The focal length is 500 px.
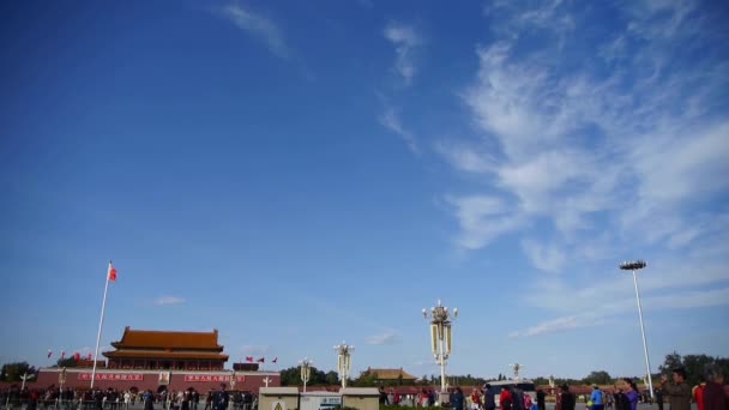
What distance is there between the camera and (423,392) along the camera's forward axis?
2662 cm

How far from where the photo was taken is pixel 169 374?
45.2 meters

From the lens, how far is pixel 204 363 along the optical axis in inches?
2057

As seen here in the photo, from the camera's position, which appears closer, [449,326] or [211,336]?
[449,326]

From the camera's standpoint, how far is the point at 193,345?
53.7m

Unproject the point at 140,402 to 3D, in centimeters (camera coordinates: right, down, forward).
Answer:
(-1849, 1631, 4112)

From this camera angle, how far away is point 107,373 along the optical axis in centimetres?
4694

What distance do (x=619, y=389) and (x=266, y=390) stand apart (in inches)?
391

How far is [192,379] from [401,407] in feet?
125

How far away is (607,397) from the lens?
2978cm

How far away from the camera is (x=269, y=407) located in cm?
1492

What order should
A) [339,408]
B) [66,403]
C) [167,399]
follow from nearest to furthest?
[339,408] → [66,403] → [167,399]

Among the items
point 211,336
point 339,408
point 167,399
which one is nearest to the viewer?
point 339,408

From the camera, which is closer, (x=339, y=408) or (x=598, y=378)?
(x=339, y=408)

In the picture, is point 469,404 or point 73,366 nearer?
point 469,404

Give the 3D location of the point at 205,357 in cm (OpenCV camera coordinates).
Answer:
(-1658, 1596, 5191)

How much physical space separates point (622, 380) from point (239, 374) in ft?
143

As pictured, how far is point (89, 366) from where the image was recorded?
47.7 m

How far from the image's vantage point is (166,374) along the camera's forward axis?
156 ft

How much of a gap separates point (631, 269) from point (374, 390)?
3361 cm

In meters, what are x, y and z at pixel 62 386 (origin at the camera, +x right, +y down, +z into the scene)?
(-27.17, 16.37, 44.81)

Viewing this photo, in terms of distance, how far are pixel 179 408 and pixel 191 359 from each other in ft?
73.5

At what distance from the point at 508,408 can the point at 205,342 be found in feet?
156
